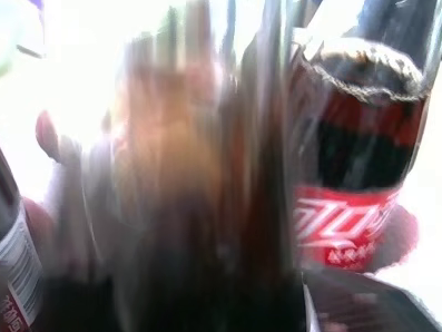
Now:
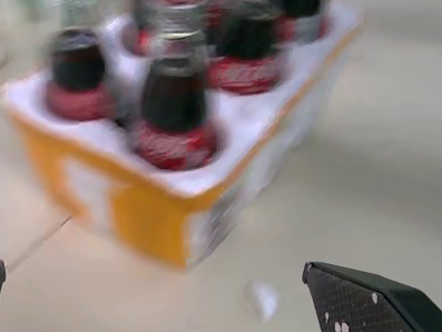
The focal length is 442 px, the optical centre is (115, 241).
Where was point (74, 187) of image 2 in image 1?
out of view
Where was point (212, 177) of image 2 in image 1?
out of view
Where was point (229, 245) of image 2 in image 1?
out of view
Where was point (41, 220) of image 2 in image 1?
out of view
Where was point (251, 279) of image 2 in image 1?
out of view
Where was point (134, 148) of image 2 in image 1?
out of view
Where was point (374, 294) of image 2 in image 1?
on the gripper
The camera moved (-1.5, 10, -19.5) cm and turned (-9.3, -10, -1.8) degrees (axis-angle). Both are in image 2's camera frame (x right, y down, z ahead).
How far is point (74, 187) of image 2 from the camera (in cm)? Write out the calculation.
Same point in image 1: out of view, so can't triangulate
Depth by eye ≈ 34.7 cm
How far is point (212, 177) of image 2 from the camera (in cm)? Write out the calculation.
Same point in image 1: out of view, so can't triangulate
Depth by eye ≈ 26.3 cm
